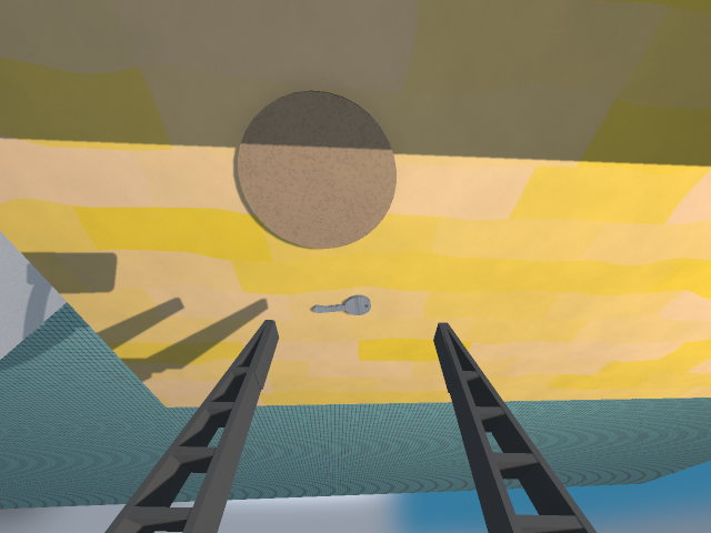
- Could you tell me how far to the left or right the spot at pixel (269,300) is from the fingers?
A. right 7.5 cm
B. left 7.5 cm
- B
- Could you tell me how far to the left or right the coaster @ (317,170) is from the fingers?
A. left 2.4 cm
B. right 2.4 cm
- A
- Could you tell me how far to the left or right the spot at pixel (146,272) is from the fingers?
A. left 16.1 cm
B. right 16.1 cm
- A
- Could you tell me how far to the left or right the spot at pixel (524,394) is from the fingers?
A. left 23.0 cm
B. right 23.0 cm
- B
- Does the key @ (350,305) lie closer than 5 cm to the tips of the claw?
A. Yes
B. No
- B
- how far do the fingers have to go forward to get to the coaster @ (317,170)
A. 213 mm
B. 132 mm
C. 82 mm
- C
